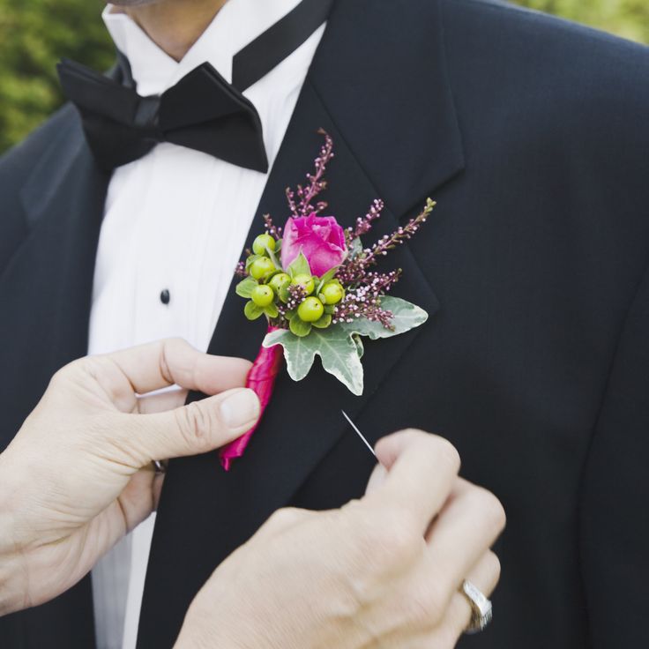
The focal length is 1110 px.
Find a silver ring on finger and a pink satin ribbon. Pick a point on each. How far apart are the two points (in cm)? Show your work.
Silver ring on finger: at (477, 607), depth ≈ 43.6 cm
Pink satin ribbon: at (263, 390), depth ≈ 48.8 cm
Offset across the image ≈ 12.0 cm
Depth offset = 48.8 − 43.6 = 5.2 cm
Straight-line distance = √(offset across the image² + depth offset²) = √(12.0² + 5.2²) = 13.1 cm
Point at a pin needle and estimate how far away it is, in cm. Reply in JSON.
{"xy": [359, 433], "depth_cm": 47.2}
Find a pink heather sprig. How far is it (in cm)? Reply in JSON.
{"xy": [380, 246], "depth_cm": 47.8}
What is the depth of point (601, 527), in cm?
48.9
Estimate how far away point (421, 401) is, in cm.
49.2
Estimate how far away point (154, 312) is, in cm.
56.7
